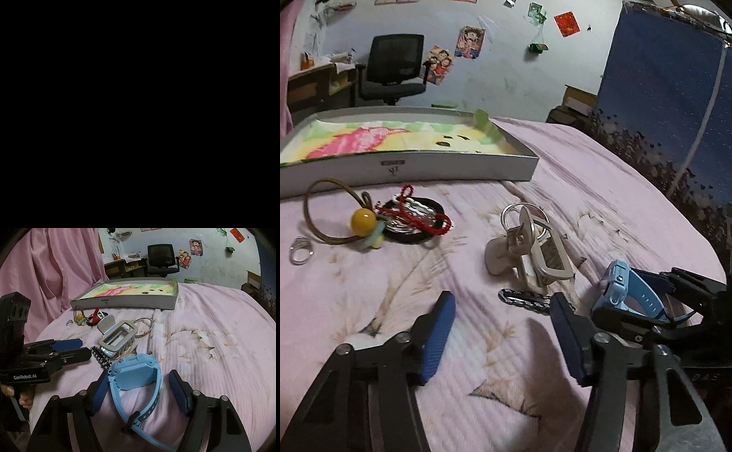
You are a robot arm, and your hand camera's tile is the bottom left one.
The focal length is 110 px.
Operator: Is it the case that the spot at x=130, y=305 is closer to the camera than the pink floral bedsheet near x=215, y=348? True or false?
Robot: False
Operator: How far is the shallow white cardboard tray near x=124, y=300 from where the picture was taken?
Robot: 0.245 m
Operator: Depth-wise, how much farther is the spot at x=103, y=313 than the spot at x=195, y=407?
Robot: 0.178 m
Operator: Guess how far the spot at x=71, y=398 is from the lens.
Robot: 0.064 m
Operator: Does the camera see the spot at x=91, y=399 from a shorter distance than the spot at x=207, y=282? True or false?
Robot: True
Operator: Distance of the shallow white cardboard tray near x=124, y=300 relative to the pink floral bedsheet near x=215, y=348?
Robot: 0.222 m
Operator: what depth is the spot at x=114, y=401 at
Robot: 0.081 m
